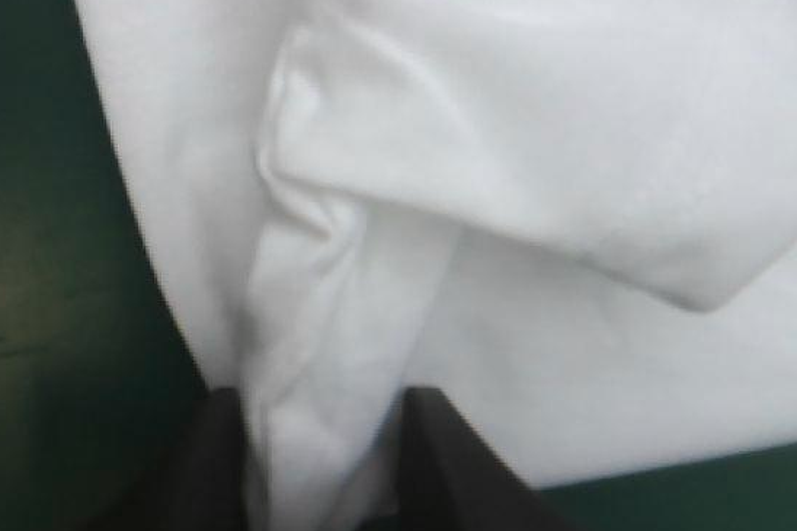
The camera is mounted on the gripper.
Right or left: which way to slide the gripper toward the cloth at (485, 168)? right
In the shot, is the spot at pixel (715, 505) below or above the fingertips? below
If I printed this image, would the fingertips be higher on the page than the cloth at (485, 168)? no
